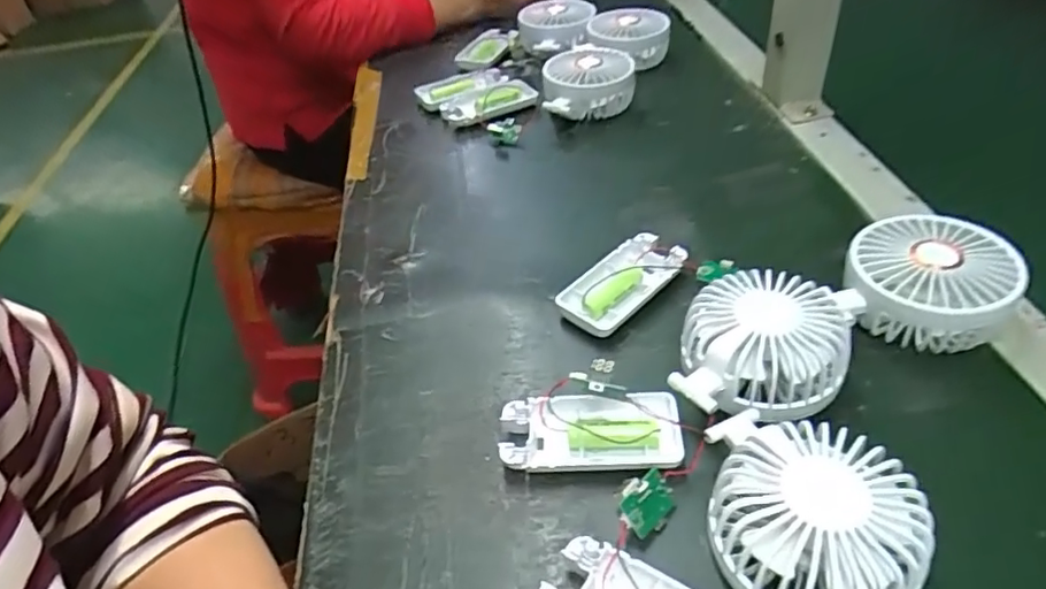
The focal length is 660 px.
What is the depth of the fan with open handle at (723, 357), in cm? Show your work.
Opposite edges: (498, 446), (850, 355)
Real size ≈ 20.1 cm
Size in the image = √((850 - 498)² + (446 - 355)²) = 364 px
Depth = focal length × real size / size in the image = 660 × 20.1 / 364 = 36.4 cm
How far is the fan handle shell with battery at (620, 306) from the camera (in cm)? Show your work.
Opposite edges: (577, 326), (679, 245)
Real size ≈ 8.9 cm
Size in the image = √((679 - 577)² + (326 - 245)²) = 130 px
Depth = focal length × real size / size in the image = 660 × 8.9 / 130 = 45.2 cm
